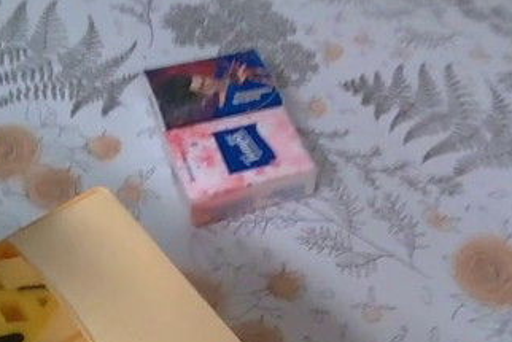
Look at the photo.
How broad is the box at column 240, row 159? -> 2.9 inches
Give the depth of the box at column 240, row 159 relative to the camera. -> 13.5 inches
